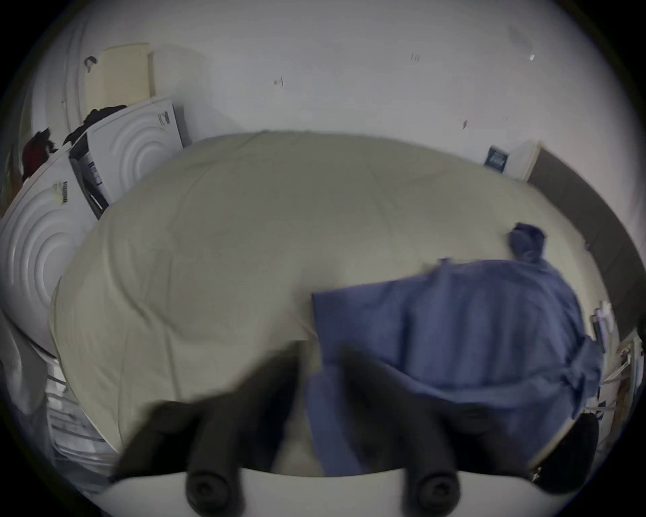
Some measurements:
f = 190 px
[request] Estimate the camera's range to the surface at 354,197. (Unit: centimetres) No need to be exact.
[reply] 22 centimeters.
[request] Say the depth of the surface at 242,229. (Unit: centimetres) No need to be exact.
[reply] 20 centimeters.
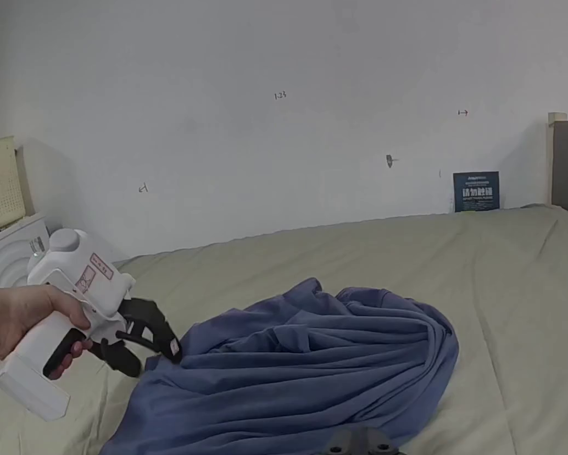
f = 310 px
[request] Estimate the camera's range to the surface at 389,234. (Unit: centimetres) No need to be exact.
[reply] 77 centimeters.
[request] Say the depth of the surface at 536,448. (Unit: centimetres) No need to be exact.
[reply] 16 centimeters.
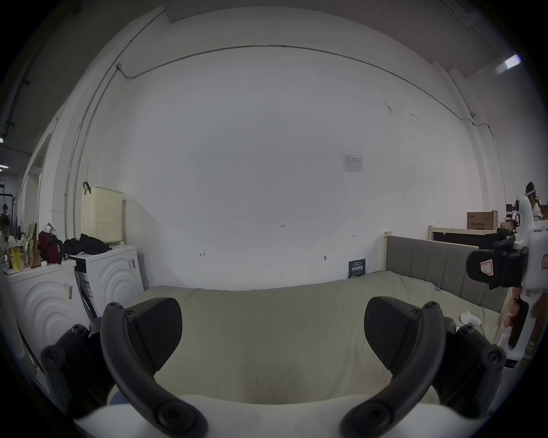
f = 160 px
[request] Estimate the camera's range to the surface at 230,110. (Unit: centimetres) No need to be exact.
[reply] 119 centimeters.
[request] Say the depth of the surface at 206,206. (Unit: centimetres) No need to be exact.
[reply] 119 centimeters.
